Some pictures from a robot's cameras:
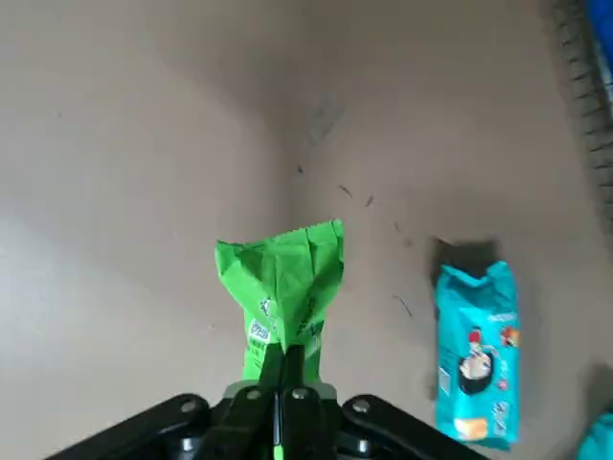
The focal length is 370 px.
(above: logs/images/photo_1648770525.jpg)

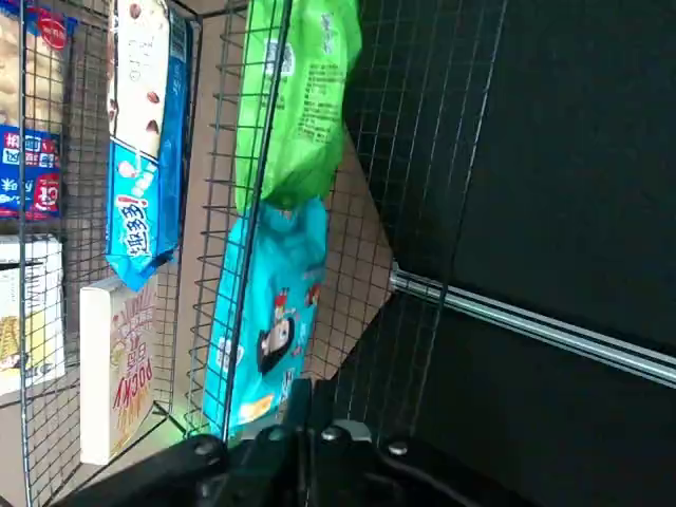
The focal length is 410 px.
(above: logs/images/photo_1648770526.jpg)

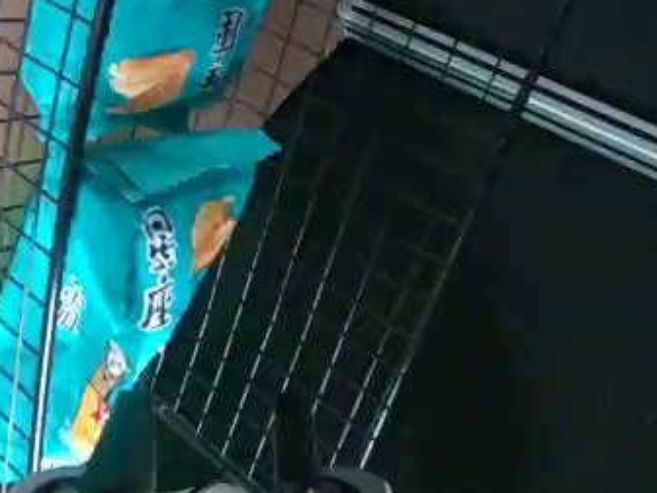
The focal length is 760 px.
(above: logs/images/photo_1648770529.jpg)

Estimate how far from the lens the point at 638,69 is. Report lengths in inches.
approximately 31.1 inches
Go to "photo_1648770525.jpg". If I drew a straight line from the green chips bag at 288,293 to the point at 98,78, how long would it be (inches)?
approximately 9.2 inches
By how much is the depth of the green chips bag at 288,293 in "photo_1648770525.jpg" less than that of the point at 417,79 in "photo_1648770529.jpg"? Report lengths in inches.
30.7 inches
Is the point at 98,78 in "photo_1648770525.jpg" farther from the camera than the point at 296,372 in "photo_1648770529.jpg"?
no
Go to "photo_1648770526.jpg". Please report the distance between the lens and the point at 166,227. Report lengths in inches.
approximately 13.5 inches
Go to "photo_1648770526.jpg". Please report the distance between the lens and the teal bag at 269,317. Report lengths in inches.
approximately 7.9 inches
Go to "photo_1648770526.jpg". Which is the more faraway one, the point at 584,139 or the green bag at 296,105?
the point at 584,139
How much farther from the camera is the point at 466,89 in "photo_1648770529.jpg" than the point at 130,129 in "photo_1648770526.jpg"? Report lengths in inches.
23.6 inches
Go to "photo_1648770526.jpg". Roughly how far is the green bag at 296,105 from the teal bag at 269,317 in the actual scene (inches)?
approximately 3.9 inches
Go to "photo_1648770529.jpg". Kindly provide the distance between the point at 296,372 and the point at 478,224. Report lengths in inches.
approximately 10.4 inches
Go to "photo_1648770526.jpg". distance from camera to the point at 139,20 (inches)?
approximately 11.4 inches
